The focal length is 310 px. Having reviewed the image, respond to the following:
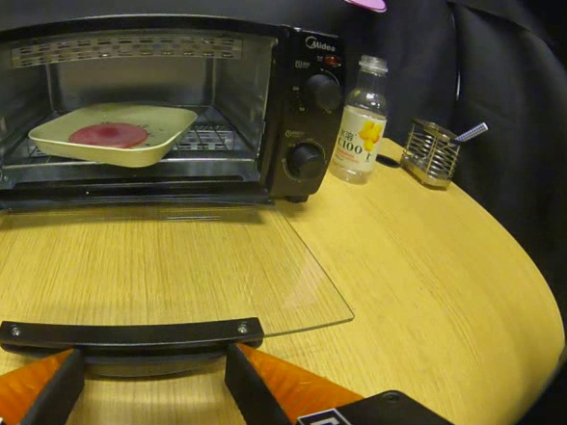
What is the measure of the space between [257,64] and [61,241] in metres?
0.243

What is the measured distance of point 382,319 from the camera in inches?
8.62

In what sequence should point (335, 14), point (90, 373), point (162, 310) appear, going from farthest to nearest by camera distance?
point (335, 14) > point (162, 310) > point (90, 373)

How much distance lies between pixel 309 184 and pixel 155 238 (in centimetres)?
15.2

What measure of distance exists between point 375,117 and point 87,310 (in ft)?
1.238

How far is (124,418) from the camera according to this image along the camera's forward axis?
0.351 feet

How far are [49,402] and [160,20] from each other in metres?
0.257

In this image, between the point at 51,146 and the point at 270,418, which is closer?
the point at 270,418

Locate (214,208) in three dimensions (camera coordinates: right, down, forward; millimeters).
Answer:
(-66, -4, 290)

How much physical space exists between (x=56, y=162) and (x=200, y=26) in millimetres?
183

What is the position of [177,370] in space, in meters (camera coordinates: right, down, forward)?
(-0.046, 0.093, 0.132)

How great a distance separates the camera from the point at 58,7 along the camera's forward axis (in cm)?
32.6

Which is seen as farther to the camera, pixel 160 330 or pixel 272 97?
pixel 272 97

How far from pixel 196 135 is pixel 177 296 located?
19.6 cm

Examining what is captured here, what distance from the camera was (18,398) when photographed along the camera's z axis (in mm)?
58

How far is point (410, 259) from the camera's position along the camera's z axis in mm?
295

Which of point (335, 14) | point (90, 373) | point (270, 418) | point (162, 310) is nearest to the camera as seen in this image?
point (270, 418)

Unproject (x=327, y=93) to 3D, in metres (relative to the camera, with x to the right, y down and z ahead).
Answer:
(0.043, -0.106, 0.235)

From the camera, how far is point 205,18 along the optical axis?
0.180 meters

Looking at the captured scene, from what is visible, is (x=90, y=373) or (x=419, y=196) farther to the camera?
(x=419, y=196)

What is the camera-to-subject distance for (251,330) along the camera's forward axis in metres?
0.150

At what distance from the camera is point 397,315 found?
226 mm

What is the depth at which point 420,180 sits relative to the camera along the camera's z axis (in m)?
0.499
